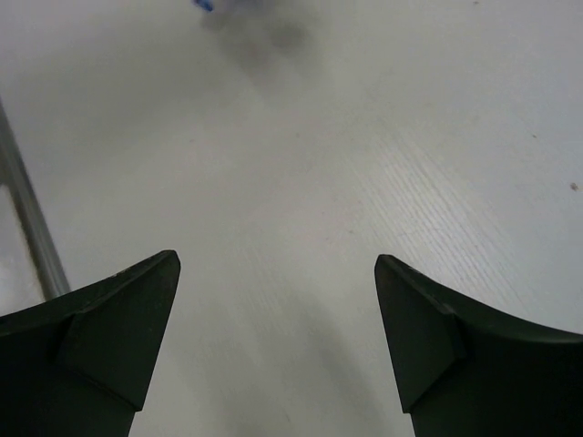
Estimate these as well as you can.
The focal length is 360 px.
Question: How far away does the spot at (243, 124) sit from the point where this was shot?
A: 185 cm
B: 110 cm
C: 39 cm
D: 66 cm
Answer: C

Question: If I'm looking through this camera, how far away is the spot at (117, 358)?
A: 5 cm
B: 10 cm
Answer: B

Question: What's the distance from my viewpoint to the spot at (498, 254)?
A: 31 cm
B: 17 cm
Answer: A

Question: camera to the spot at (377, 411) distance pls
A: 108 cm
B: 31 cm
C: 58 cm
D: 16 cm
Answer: B

